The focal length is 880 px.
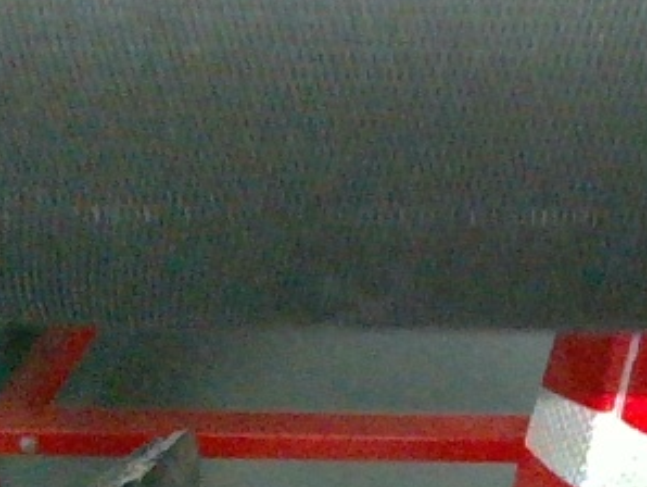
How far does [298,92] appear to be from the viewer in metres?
0.135

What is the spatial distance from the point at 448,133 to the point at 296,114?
0.075ft

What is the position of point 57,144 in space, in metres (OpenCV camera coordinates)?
(-0.039, -0.015, 0.142)

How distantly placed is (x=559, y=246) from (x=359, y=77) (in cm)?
4.0

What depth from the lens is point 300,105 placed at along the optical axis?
135 millimetres

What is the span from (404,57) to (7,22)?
6.0 cm

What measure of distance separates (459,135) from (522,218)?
1.6cm

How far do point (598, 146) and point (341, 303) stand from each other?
1.93 inches

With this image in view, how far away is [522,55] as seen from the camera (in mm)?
129

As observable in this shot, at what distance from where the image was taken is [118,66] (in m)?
0.138

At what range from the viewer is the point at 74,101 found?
0.458 ft

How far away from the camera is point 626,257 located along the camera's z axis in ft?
0.437

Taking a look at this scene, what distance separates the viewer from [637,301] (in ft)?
0.449

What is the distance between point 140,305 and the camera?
0.504ft

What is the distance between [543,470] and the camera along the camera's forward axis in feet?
2.096

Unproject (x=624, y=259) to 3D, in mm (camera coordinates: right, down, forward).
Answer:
(47, 2, 133)

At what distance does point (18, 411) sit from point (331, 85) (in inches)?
39.46

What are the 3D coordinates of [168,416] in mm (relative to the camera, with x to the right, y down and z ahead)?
(-171, 195, 1027)
